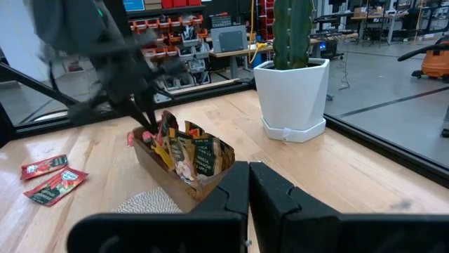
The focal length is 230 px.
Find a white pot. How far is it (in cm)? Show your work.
Location: (292, 88)
Edge pixels: (260, 103), (324, 99)
Size in pixels = sqrt((324 - 260)^2 + (103 - 99)^2) = 64 px
Actual size ≈ 12.1 cm
Depth = focal length * actual size / size in pixels = 230 * 12.1 / 64 = 43.5 cm
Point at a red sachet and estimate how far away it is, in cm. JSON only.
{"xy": [53, 189], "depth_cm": 38.2}
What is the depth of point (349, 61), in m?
4.797
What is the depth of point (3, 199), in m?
0.372
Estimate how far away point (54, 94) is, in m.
0.605
